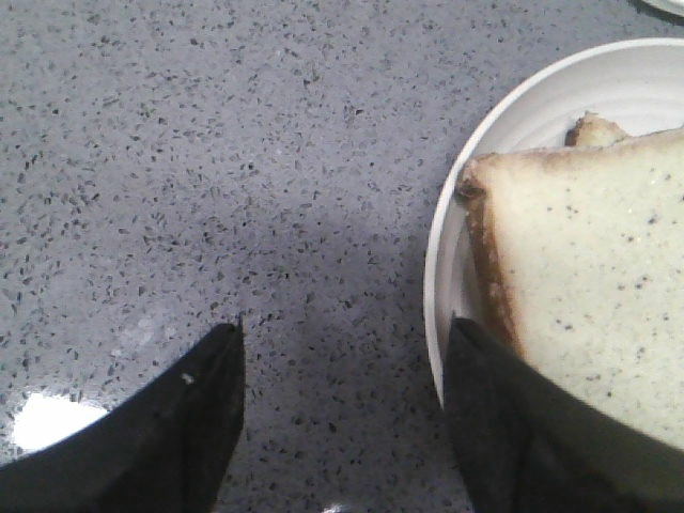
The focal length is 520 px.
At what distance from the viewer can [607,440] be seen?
0.07 metres

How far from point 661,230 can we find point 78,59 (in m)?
0.20

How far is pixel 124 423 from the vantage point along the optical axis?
76 millimetres

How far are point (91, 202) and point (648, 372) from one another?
6.96 inches

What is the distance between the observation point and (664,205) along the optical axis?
0.15 metres

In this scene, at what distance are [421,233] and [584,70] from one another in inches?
3.18

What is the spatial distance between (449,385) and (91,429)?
0.233 ft

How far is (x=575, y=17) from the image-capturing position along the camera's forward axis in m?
0.22

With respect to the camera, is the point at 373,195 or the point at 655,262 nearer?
the point at 655,262

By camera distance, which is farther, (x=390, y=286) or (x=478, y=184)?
(x=390, y=286)

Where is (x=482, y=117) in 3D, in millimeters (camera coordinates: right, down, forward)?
(54, -45, 205)

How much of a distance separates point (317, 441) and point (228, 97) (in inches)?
4.88

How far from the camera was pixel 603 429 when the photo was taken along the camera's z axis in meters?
0.07

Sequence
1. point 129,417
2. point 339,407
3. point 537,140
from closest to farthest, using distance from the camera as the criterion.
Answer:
point 129,417 → point 339,407 → point 537,140

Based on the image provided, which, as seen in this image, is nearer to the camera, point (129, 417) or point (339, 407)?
point (129, 417)

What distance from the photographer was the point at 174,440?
78mm

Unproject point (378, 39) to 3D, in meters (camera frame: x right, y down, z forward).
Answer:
(0.014, -0.076, 0.207)

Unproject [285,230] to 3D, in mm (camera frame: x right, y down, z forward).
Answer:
(-20, -1, 184)

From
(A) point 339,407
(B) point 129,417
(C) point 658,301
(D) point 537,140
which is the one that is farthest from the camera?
(D) point 537,140

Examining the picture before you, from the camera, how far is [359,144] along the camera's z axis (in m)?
0.20

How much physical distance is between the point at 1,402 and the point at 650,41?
0.25 meters

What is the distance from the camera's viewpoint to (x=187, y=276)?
0.18 m

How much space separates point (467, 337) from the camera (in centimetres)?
10.5
